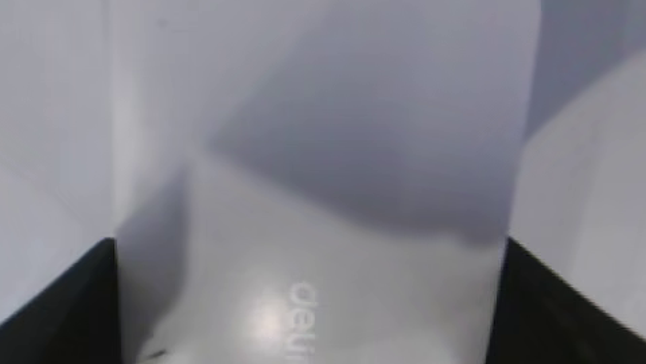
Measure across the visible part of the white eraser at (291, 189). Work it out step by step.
Real size ≈ 6.1 cm
Edge pixels: (117, 189), (513, 189)
Size in the image = 513 − 117 = 396 px
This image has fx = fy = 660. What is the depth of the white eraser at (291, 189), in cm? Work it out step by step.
Distance = focal length × real size ÷ size in the image = 660 × 6.1 ÷ 396 = 10.2 cm
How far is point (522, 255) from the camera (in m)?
0.107
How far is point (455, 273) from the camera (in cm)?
10.4
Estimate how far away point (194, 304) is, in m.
0.108
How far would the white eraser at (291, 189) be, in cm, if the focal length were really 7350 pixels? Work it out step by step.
Distance = focal length × real size ÷ size in the image = 7350 × 6.1 ÷ 396 = 113.2 cm
